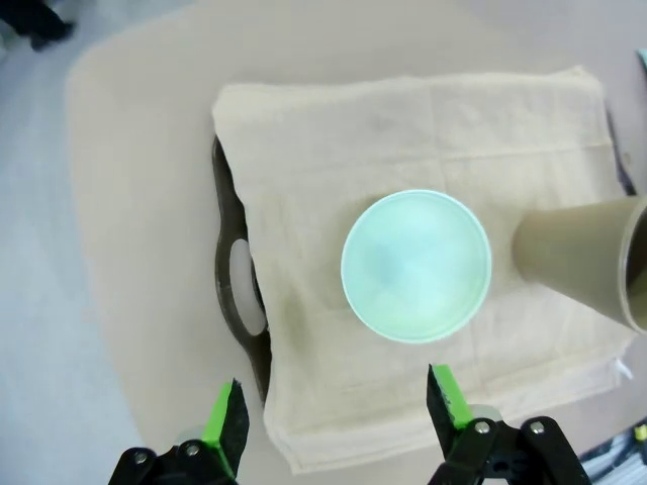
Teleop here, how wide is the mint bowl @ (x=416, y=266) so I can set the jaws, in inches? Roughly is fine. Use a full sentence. The estimated width of the mint bowl @ (x=416, y=266) is 5 in.
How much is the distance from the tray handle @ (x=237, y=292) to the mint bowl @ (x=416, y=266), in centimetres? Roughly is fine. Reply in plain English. Straight-line distance, the tray handle @ (x=237, y=292) to the mint bowl @ (x=416, y=266): 16 cm.
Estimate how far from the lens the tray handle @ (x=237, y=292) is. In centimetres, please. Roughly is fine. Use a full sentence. The estimated depth of the tray handle @ (x=237, y=292) from the camera is 32 cm.
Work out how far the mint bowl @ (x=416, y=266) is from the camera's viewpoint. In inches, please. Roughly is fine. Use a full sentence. The distance between the lens and the mint bowl @ (x=416, y=266) is 12 in.
